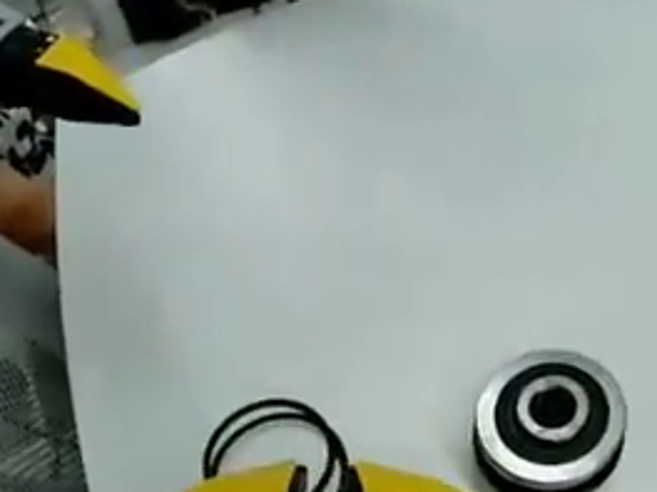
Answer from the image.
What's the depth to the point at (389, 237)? In this image, the depth of the point at (389, 237) is roughly 22.0 centimeters.
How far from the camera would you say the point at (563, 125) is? The camera sees the point at (563, 125) at a depth of 24.8 centimeters.
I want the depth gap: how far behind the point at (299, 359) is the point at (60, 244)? The difference in camera distance, the point at (60, 244) minus the point at (299, 359), is 9.7 centimeters.
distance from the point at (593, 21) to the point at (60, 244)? The point at (60, 244) lies at a distance from the point at (593, 21) of about 40.5 centimeters.
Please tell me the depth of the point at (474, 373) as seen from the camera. The distance between the camera and the point at (474, 373) comes out to 16.2 centimeters.
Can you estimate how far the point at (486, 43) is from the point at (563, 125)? A straight line from the point at (563, 125) to the point at (486, 43) would be 12.8 centimeters long.
